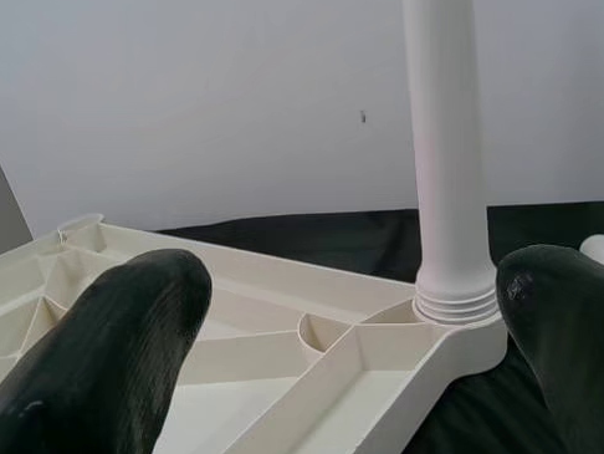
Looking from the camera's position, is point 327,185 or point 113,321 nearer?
point 113,321

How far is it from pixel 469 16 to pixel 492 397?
0.202 m

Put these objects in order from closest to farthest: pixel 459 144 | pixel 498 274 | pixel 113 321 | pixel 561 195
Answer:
1. pixel 113 321
2. pixel 498 274
3. pixel 459 144
4. pixel 561 195

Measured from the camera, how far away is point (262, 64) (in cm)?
51.3

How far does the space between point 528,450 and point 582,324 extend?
205 mm

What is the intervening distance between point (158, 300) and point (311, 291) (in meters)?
0.269

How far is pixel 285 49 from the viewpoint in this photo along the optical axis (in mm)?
502

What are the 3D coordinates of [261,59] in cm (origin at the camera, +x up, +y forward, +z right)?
(17.2, 51.2, -4.1)

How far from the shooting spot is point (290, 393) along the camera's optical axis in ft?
0.851

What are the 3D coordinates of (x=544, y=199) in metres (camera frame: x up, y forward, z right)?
(0.027, 0.479, 0.237)

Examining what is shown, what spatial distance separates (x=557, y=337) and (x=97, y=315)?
0.229ft

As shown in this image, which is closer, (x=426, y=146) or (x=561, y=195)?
(x=426, y=146)

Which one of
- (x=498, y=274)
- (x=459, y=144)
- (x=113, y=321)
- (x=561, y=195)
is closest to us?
(x=113, y=321)

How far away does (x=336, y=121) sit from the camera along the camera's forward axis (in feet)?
1.679

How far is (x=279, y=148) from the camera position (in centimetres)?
53.6

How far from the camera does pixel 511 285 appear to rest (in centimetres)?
9.4

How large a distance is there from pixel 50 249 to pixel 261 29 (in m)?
0.327

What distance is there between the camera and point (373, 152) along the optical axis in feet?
1.687

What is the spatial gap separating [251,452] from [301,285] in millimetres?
127

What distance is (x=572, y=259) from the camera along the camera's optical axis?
0.277ft

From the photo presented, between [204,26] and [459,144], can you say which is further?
[204,26]

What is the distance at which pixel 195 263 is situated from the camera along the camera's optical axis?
9.7 cm

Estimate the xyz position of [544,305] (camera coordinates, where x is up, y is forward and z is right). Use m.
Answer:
(-0.013, 0.083, 0.041)
